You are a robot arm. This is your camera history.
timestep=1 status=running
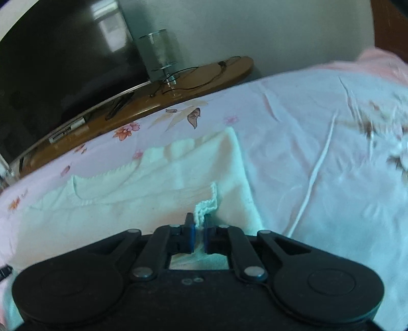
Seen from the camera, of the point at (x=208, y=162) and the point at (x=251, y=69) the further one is the point at (x=251, y=69).
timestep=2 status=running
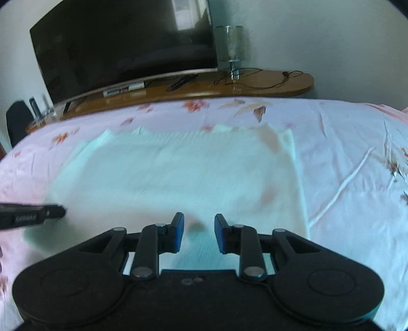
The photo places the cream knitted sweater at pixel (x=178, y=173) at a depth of 25.4 centimeters.
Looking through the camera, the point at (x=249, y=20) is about 75.1 centimeters away.
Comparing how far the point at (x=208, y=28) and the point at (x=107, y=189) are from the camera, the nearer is the point at (x=107, y=189).
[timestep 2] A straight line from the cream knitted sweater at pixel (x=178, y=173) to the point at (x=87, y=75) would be 103.9 centimeters long.
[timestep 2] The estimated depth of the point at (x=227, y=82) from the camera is 79.6 centimeters.
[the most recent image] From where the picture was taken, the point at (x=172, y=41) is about 70.0 centimeters away.
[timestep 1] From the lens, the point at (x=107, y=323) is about 3.3 centimeters away.
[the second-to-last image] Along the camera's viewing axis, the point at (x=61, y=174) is 33.8 centimeters out.
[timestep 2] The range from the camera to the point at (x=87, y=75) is 85.2 centimeters.
